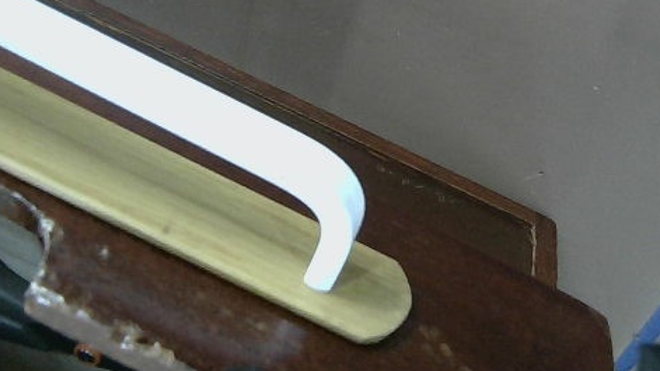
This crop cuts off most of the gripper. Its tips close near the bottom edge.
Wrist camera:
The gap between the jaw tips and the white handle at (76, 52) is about 110 millimeters.
